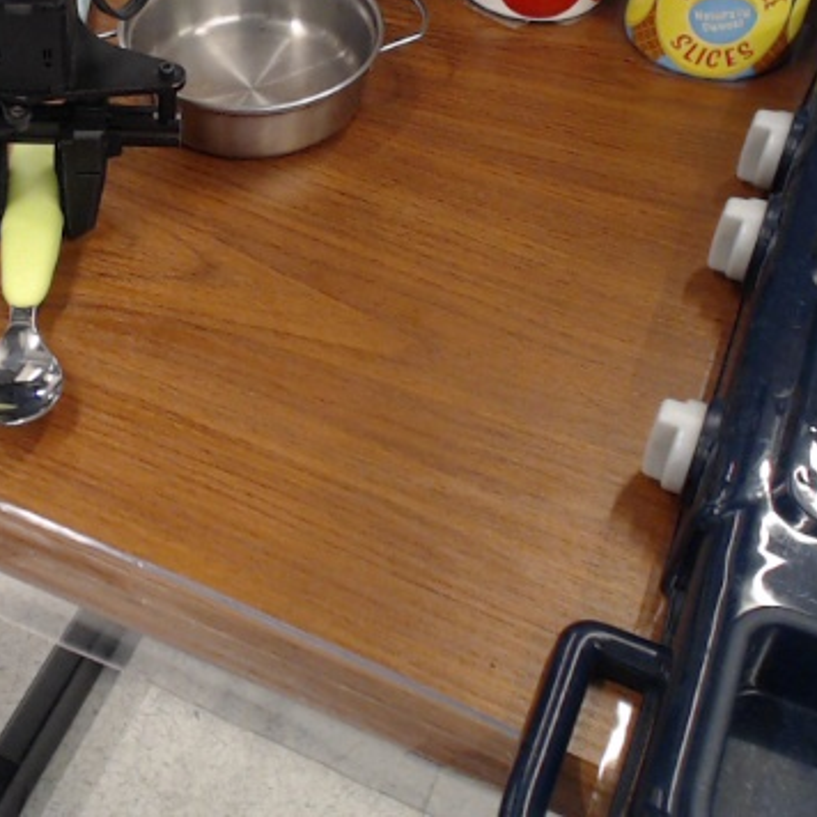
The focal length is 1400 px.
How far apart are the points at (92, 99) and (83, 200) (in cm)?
3.6
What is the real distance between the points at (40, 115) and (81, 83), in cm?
2.4
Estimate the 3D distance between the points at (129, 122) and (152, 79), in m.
0.020
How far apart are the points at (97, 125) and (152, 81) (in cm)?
2.4
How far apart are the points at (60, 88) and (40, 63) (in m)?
0.012
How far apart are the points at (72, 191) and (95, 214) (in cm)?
1.4
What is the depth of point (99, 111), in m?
0.466
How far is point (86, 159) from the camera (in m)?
0.469
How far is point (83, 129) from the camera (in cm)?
46.4
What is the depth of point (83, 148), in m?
0.466
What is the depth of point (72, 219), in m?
0.490
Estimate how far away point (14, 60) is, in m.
0.445
